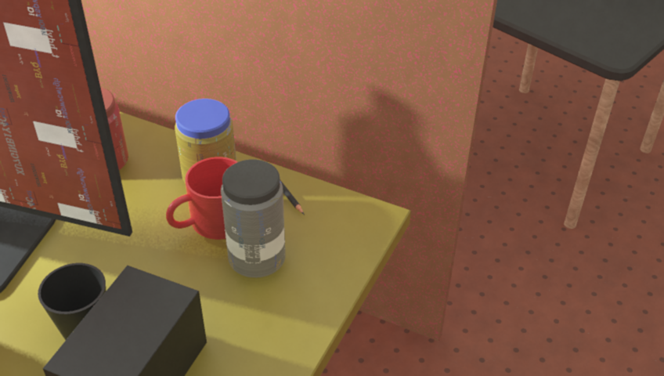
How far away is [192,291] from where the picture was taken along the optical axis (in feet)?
3.06

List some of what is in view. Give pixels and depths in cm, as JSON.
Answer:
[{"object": "jar", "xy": [203, 132], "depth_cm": 111.5}]

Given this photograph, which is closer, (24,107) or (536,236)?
(24,107)

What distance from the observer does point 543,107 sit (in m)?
2.33

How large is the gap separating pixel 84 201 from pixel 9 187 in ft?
0.34

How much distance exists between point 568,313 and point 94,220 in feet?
3.79

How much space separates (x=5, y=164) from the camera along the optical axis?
978 millimetres

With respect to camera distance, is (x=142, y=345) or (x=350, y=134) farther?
(x=350, y=134)

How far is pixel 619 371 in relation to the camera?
1.70m

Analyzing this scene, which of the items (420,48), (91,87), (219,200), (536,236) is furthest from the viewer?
(536,236)

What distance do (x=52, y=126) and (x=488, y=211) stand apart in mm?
1318

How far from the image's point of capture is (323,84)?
1.44 m

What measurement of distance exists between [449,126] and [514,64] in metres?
1.20

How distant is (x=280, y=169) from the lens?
48.39 inches

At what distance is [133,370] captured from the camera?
0.86 m

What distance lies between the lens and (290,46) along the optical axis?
1.42 meters

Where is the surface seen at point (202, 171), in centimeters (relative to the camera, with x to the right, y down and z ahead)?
(-17.6, -2.3, 113.4)

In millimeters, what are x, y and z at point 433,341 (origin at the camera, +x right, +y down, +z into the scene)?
(212, 322, 1745)
